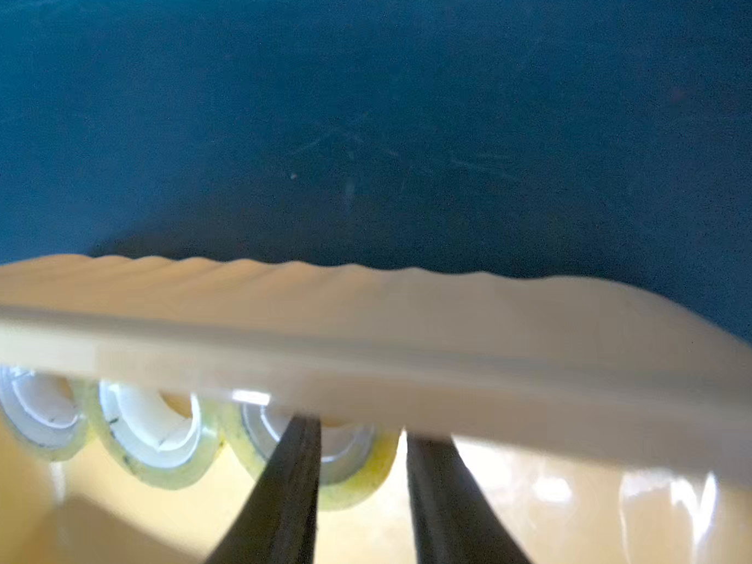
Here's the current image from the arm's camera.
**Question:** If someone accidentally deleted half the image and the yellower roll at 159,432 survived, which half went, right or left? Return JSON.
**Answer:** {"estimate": "right"}

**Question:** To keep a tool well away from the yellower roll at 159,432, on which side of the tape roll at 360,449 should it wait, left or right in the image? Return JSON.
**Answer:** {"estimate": "right"}

